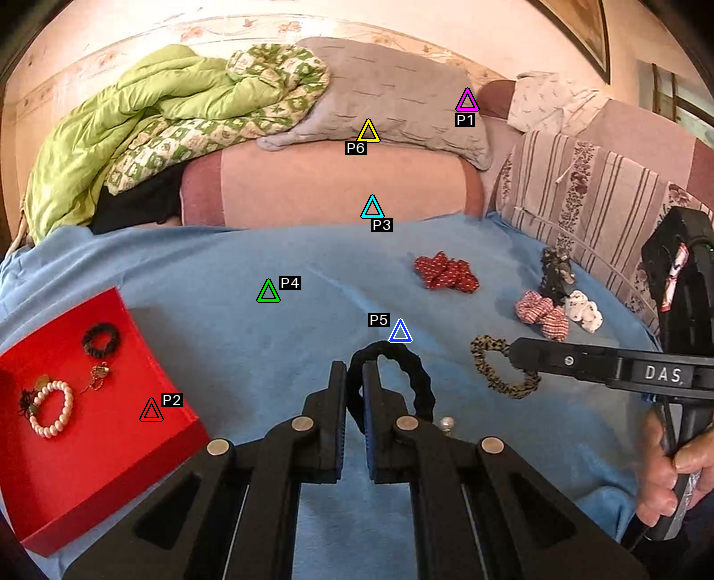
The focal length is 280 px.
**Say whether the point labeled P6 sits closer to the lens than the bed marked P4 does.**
No

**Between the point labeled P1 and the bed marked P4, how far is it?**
83.3 cm

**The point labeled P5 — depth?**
30.7 cm

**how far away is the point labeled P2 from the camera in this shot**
17.4 cm

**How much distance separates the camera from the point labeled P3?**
61.5 cm

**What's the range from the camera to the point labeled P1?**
64.5 cm

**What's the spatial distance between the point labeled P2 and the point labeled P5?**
27.1 cm

